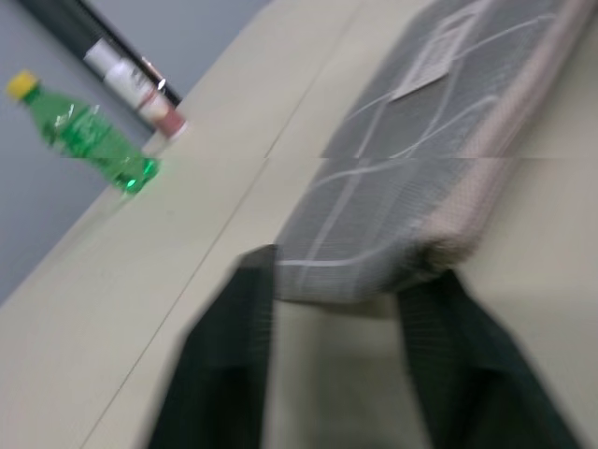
The spot at pixel <134, 79> and the spot at pixel <584, 104>: which one is nearer to the camera?
The spot at pixel <584, 104>
At what distance from the camera does the spot at pixel <230, 280> appear?
~0.082m
As seen in the photo, which lies farther from the camera: the spot at pixel <368, 430> or the spot at pixel <57, 260>?
The spot at pixel <57, 260>
how far between the spot at pixel <584, 104> and the spot at pixel <130, 393>
~0.241m
Depth reading at the spot at pixel <130, 393>?
~0.195m
